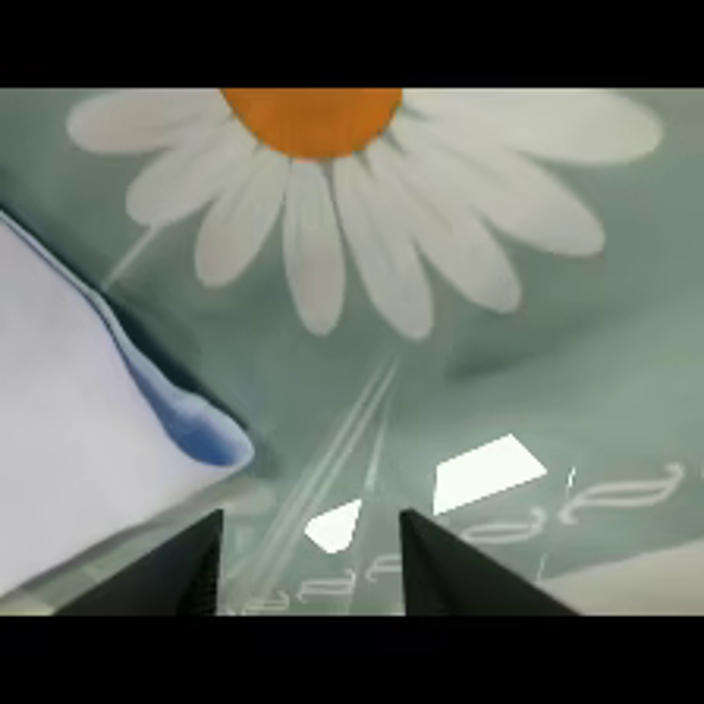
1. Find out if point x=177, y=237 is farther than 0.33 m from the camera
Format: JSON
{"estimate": false}
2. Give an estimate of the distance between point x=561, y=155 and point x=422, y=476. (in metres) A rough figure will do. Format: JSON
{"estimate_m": 0.10}
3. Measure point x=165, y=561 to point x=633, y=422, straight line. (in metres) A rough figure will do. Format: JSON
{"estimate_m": 0.11}
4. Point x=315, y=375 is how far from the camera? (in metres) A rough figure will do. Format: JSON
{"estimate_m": 0.20}
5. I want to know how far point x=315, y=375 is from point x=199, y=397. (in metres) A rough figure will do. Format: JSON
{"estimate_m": 0.04}
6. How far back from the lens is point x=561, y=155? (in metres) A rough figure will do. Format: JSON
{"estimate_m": 0.14}
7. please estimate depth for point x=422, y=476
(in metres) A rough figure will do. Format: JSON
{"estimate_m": 0.21}
